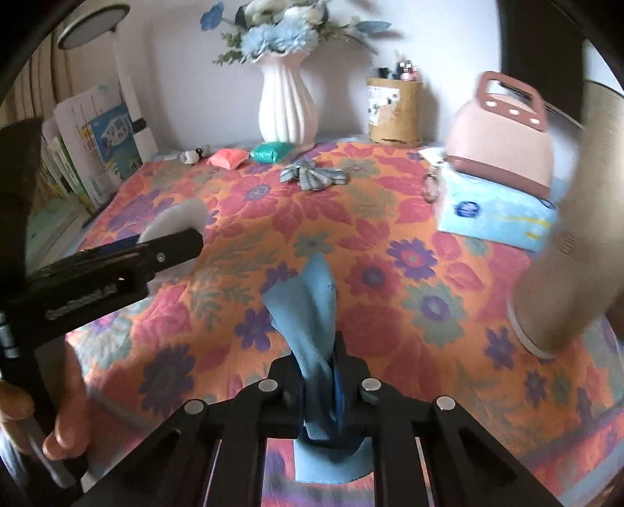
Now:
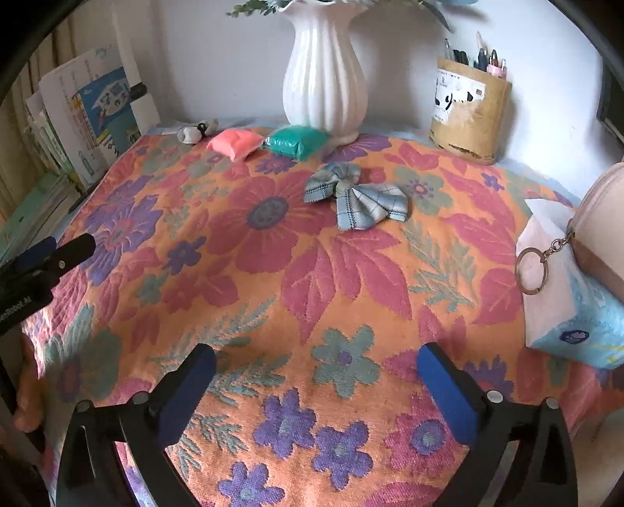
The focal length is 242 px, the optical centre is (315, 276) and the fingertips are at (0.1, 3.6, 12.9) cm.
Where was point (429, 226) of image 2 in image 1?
[362, 184]
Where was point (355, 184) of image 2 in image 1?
[311, 168]
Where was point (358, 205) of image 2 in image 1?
[313, 178]
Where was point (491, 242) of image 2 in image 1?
[408, 187]
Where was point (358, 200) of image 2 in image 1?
[313, 175]
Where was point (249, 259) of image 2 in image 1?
[249, 214]
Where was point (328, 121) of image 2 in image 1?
[291, 136]
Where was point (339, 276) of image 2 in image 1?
[306, 212]
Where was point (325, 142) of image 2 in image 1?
[291, 150]
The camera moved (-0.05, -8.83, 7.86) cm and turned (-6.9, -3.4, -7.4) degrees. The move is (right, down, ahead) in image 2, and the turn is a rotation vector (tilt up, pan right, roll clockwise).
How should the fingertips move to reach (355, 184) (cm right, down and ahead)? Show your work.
In image 1: (311, 168)
Lens distortion: too large to triangulate
Depth by eye ≈ 16.4 cm
Right of the camera ≈ 2.9 cm
Down from the camera ≈ -6.6 cm
From the fingertips = (right, down, depth) − fingertips = (2.9, -6.6, 16.4) − (0.1, 3.6, 12.9) = (2.8, -10.2, 3.5) cm
Would closing now pinch that exact spot? no
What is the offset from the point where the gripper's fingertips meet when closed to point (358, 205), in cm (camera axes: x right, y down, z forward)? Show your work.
In image 1: (313, 178)
Lens distortion: too large to triangulate
Depth by eye ≈ 15.7 cm
Right of the camera ≈ 2.9 cm
Down from the camera ≈ -4.8 cm
From the fingertips = (right, down, depth) − fingertips = (2.9, -4.8, 15.7) − (0.1, 3.6, 12.9) = (2.8, -8.4, 2.8) cm
Would closing now pinch that exact spot? no
